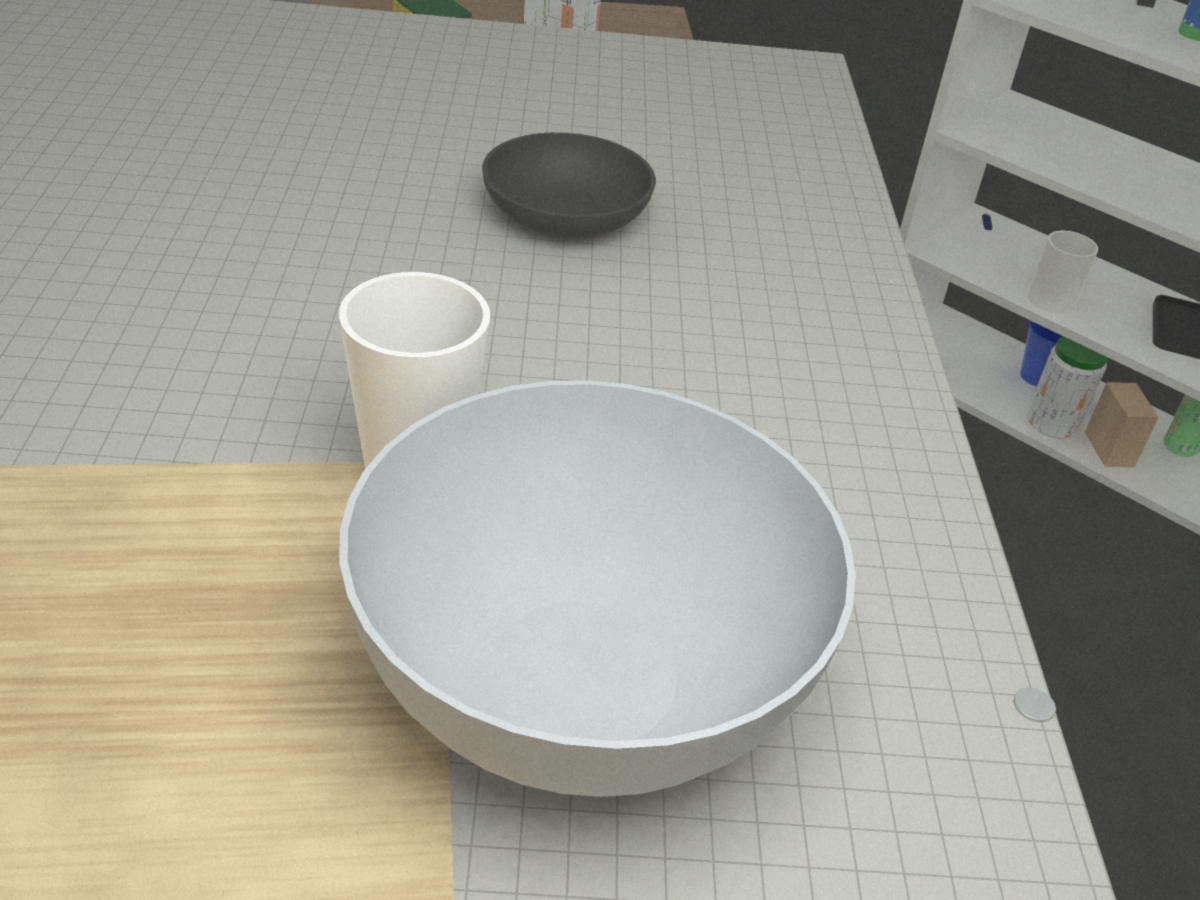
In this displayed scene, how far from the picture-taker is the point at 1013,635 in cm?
59.1

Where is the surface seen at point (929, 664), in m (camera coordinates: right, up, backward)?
(0.149, -0.097, -0.573)

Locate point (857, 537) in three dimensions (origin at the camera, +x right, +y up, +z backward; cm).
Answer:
(12.9, -4.4, -63.3)

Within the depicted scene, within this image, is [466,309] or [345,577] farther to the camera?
[466,309]

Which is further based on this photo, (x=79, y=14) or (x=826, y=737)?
(x=79, y=14)

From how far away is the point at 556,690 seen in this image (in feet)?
1.76

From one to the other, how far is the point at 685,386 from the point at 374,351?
227mm

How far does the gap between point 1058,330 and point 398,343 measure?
1.42m

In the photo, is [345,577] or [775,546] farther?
[775,546]

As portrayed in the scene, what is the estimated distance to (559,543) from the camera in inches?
23.07

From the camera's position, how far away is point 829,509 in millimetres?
518

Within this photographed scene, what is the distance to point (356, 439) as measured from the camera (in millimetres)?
656

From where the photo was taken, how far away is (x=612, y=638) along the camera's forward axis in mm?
562

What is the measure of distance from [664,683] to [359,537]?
0.15 meters

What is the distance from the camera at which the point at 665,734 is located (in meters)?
0.52

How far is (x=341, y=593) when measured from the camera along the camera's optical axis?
0.57 meters

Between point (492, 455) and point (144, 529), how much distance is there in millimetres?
170
